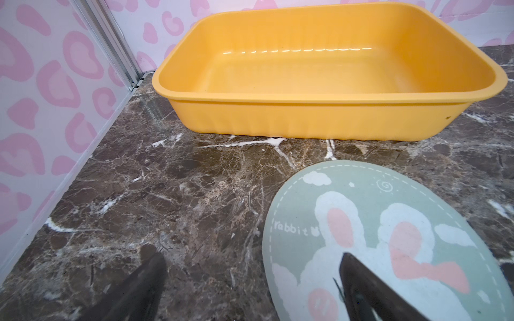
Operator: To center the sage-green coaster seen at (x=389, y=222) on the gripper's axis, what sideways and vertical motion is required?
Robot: Right 0.125 m, down 0.033 m.
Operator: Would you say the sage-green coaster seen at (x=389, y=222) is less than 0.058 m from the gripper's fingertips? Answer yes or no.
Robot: No.
